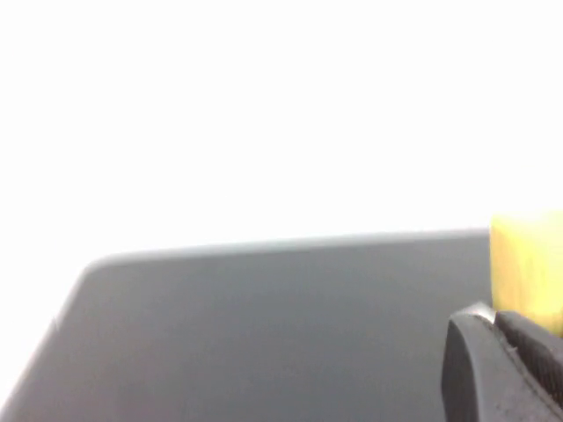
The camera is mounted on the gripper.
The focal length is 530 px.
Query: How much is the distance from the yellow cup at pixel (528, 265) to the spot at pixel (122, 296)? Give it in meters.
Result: 0.372 m
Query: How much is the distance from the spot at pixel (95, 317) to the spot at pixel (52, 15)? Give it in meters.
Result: 0.295 m
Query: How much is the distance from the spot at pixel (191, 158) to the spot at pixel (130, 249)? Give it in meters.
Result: 0.129 m
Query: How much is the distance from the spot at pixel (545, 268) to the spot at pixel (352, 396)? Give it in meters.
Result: 0.181 m
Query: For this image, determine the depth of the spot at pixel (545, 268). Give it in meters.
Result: 0.419 m
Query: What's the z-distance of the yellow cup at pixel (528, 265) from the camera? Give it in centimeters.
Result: 42.3 cm
